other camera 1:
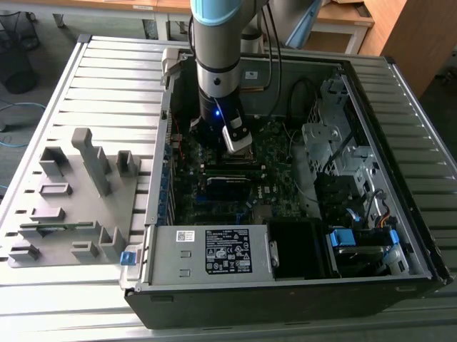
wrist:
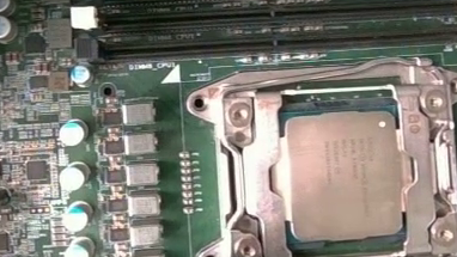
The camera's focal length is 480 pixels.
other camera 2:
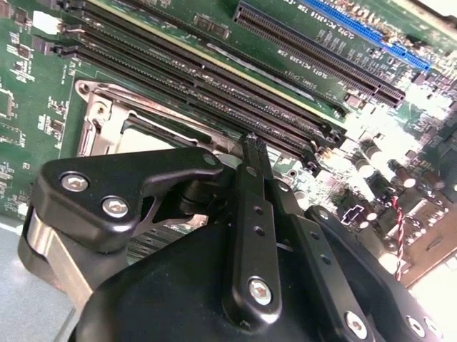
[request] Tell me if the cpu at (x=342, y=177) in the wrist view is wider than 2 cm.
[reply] Yes
